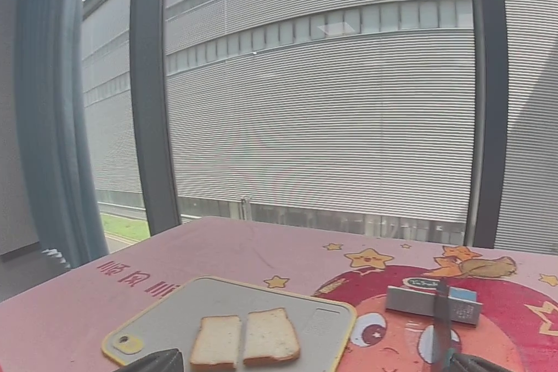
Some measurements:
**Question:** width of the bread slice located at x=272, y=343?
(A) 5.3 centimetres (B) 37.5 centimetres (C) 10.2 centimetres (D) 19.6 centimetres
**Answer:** (A) 5.3 centimetres

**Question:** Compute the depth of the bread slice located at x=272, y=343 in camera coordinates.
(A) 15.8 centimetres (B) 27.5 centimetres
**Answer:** (B) 27.5 centimetres

